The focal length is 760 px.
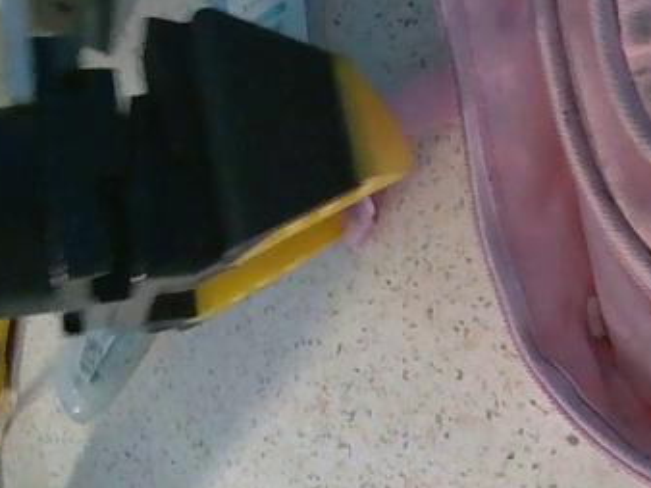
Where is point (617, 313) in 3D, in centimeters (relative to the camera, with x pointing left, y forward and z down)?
(-6.5, 16.3, 1.5)

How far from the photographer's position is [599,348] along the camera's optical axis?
0.17m

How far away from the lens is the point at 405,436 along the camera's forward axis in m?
0.27

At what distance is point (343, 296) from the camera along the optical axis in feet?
0.98

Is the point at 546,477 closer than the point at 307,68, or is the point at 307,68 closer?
the point at 307,68

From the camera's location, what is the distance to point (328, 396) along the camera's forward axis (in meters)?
0.30

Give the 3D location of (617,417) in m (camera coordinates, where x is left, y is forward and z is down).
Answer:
(-0.063, 0.156, 0.037)

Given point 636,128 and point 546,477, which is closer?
point 636,128

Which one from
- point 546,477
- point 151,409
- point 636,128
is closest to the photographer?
point 636,128

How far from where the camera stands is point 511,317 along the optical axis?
0.17m

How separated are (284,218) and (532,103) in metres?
0.07

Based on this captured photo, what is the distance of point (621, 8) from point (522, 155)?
0.168ft

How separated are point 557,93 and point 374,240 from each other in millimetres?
132

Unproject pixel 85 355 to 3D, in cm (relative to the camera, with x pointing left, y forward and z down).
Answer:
(12.8, 40.8, 6.0)

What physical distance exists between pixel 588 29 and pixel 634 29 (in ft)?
0.05

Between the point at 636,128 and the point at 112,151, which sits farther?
the point at 112,151

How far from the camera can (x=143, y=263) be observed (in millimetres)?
170

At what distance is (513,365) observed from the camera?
0.24m

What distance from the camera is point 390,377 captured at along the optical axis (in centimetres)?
27.6

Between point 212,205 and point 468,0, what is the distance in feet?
0.30

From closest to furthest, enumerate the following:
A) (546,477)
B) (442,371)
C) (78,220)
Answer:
(78,220)
(546,477)
(442,371)

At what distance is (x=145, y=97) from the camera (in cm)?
18.2
